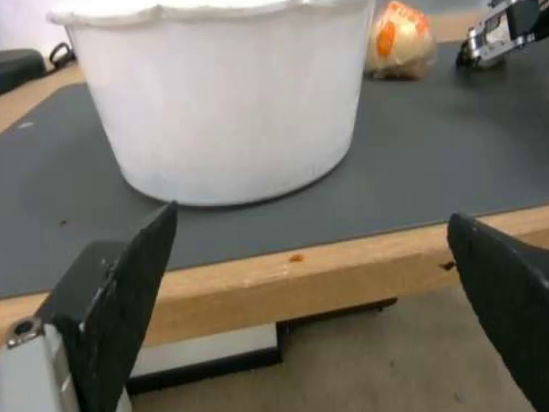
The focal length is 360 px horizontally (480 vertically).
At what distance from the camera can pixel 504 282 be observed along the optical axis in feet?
0.322

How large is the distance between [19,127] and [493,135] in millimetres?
468

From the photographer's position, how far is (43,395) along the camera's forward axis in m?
0.064

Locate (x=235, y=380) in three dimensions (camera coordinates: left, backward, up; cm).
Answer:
(12.3, -111.0, -41.6)

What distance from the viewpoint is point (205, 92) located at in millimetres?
184

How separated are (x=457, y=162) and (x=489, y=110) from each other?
0.368ft

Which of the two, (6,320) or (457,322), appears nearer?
(6,320)

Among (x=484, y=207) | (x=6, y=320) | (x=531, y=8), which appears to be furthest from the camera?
(x=531, y=8)

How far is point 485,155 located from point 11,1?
2.770 feet

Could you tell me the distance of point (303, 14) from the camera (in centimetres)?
18.2

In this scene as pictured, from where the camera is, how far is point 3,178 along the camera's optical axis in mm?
294

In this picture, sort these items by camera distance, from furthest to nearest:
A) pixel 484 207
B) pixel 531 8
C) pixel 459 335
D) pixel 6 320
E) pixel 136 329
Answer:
1. pixel 459 335
2. pixel 531 8
3. pixel 484 207
4. pixel 6 320
5. pixel 136 329

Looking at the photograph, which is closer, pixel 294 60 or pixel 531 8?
pixel 294 60

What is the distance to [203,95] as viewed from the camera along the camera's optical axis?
185 millimetres

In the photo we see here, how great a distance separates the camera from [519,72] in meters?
0.417

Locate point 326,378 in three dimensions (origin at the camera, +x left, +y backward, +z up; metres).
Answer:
(-0.164, -1.086, -0.404)

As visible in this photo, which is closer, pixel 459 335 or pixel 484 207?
pixel 484 207

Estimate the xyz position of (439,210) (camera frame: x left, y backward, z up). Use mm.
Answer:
(-100, -210, -2)

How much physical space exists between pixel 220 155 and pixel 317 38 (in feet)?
0.235

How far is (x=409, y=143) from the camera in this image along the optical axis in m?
0.287

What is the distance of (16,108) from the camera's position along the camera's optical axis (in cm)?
45.6

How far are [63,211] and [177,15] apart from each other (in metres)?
0.144

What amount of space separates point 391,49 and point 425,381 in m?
0.895
